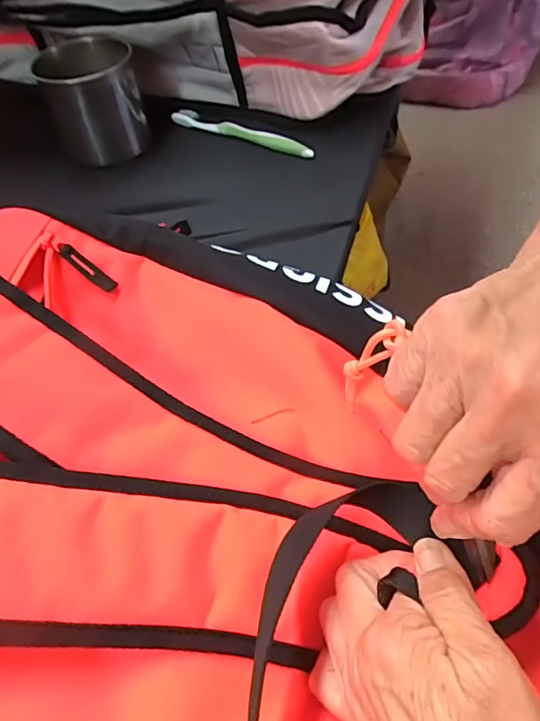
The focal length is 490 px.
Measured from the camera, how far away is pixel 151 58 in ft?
1.79

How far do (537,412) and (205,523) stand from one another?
0.560 feet

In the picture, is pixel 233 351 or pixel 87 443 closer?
pixel 87 443

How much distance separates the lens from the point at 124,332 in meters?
0.34

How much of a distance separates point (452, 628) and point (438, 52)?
7.321ft

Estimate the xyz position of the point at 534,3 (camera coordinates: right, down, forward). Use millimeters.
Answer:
(1039, -1405, 1913)

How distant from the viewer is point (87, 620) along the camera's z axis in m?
0.22

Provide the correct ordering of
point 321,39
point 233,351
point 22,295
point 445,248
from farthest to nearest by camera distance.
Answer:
1. point 445,248
2. point 321,39
3. point 233,351
4. point 22,295

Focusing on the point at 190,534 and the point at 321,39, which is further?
the point at 321,39

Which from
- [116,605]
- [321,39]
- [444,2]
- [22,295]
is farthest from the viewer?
[444,2]

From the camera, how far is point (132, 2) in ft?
1.80

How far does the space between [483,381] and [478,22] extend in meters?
2.27

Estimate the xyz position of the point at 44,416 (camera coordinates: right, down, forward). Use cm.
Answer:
(-12.5, 3.1, 27.1)

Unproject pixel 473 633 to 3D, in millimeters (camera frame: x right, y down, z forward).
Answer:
(80, 106, 190)

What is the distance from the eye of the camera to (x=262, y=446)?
0.978 ft

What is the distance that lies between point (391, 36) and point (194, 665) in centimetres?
62.1

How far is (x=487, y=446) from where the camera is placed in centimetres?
17.4

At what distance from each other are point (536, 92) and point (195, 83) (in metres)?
2.06

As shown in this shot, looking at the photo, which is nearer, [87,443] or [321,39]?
[87,443]

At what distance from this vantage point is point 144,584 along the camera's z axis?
235 mm

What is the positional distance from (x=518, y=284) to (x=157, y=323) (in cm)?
23.5

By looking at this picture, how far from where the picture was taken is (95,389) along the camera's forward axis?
11.24 inches

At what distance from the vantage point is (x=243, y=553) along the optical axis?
0.26 m
